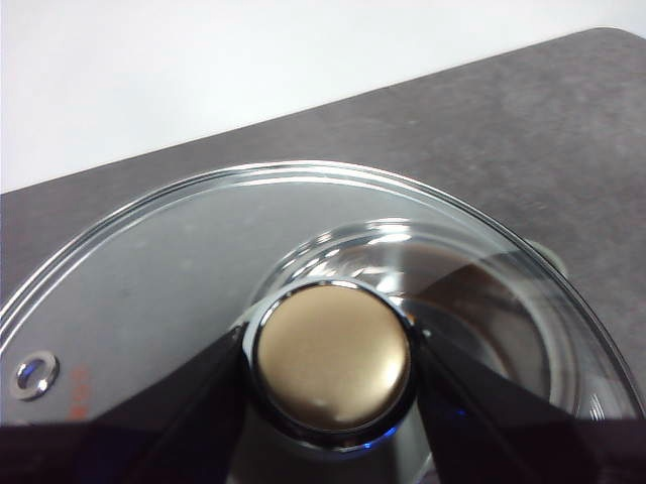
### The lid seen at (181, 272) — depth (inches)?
7.3 inches

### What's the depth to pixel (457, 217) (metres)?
0.200 metres

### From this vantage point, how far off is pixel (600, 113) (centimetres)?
76.2 centimetres

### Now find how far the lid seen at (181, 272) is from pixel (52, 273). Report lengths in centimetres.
4.9 centimetres

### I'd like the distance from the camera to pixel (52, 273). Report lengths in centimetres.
18.0 centimetres

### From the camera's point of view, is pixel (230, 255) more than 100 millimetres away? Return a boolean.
True

